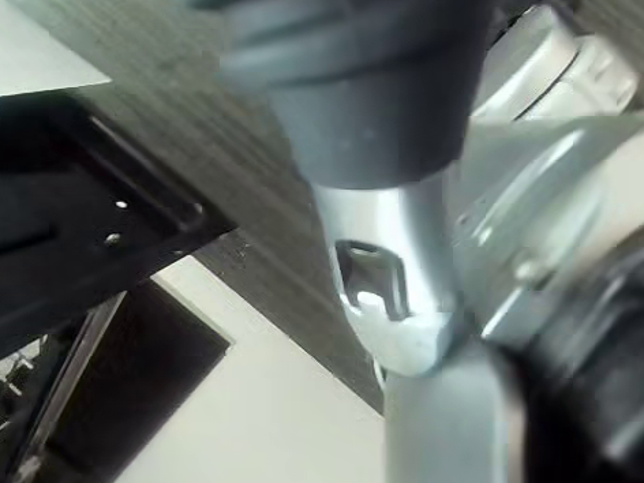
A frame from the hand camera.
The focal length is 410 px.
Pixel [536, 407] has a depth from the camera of 8.2 centimetres.
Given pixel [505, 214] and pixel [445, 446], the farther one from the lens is pixel [505, 214].
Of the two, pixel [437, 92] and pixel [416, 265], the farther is pixel [416, 265].
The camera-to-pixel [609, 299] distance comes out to 7.9 centimetres.
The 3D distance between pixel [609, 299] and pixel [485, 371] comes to 2.6 centimetres.
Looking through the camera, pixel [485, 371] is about 8.3 centimetres away.
